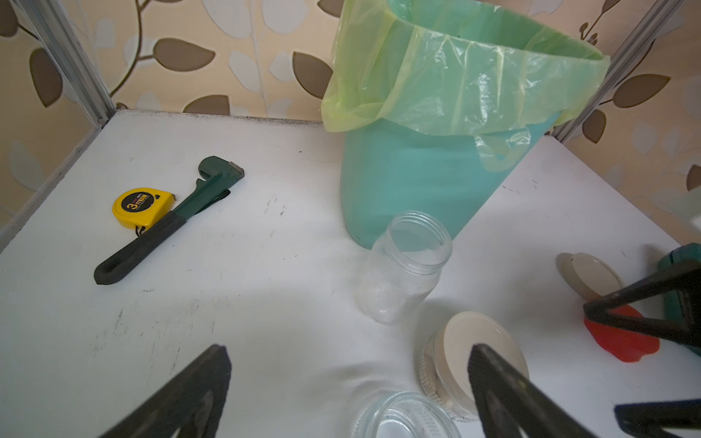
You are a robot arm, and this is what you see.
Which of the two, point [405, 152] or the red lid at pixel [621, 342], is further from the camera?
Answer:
The red lid at pixel [621, 342].
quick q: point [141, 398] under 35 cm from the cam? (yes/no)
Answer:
Yes.
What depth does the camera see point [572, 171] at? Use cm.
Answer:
61.4 cm.
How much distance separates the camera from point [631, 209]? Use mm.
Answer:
547 mm.
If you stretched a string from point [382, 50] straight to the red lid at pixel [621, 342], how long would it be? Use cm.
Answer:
43.5 cm.
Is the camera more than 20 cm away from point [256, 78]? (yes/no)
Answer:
Yes.
